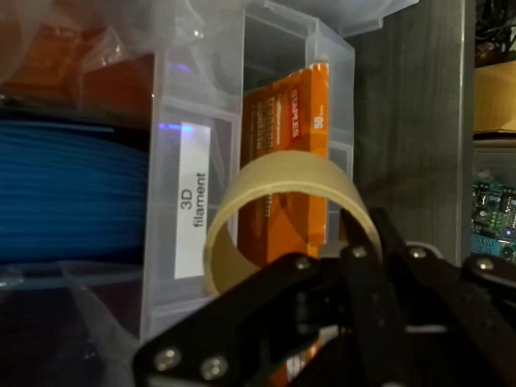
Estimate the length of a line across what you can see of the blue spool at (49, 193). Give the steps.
Physical size ~ 6.8 cm
Opposite edges: (49, 121), (49, 261)
Apparent size = 261 - 121 = 140 px
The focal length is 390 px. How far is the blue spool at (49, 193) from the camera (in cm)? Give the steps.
Distance from the camera = focal length * physical size / apparent size = 390 * 6.8 / 140 = 18.9 cm
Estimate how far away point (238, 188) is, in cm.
15.5
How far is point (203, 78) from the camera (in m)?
0.209
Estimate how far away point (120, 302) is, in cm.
20.4
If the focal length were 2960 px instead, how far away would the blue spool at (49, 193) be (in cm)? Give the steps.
Distance from the camera = focal length * physical size / apparent size = 2960 * 6.8 / 140 = 143.8 cm
